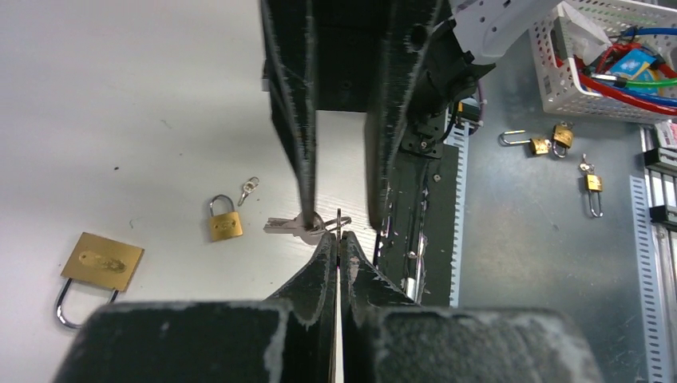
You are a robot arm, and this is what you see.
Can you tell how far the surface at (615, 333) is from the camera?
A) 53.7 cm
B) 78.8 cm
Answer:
A)
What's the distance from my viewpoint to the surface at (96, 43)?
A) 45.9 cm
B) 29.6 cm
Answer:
A)
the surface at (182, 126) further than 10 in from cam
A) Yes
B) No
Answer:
A)
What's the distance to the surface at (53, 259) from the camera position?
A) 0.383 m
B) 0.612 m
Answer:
A)
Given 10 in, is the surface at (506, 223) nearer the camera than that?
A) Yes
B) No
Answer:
B)
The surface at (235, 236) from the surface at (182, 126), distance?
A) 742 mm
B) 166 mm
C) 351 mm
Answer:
B)
